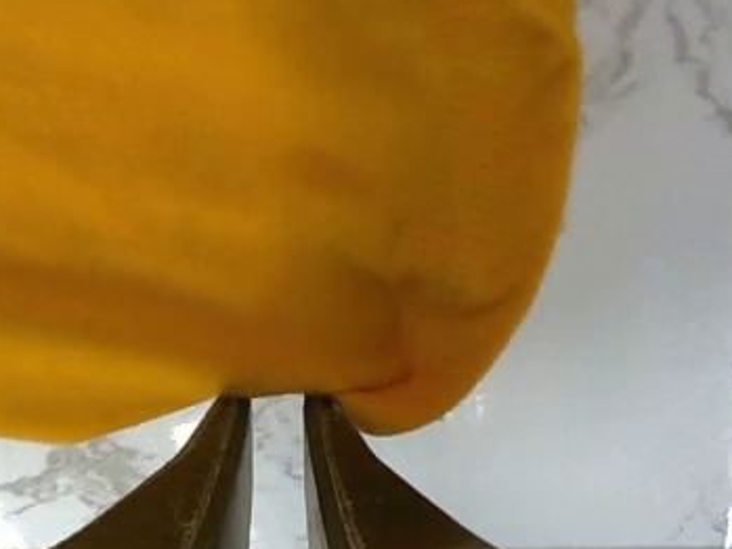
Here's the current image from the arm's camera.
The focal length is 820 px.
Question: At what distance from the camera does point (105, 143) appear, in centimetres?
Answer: 12.7

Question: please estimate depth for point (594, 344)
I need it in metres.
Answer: 0.161

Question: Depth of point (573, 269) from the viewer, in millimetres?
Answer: 152

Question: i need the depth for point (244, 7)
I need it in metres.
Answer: 0.118

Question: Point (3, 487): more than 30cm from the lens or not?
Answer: no

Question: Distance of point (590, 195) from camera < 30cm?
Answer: yes

